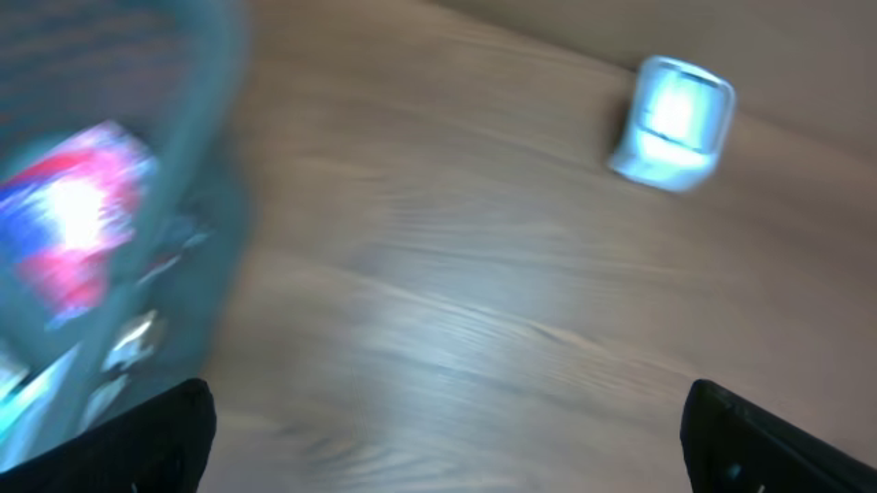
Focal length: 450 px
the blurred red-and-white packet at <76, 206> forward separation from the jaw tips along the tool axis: 10.9 in
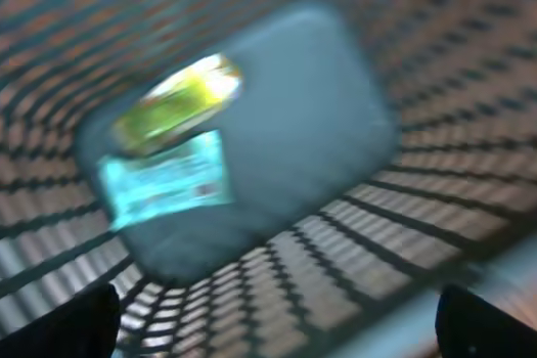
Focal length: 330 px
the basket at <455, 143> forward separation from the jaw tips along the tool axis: 9.8 in
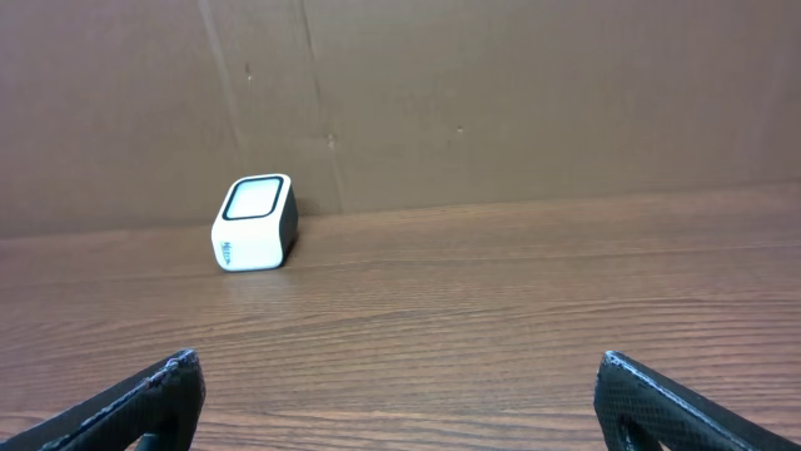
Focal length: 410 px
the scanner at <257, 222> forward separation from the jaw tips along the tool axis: 15.3 in
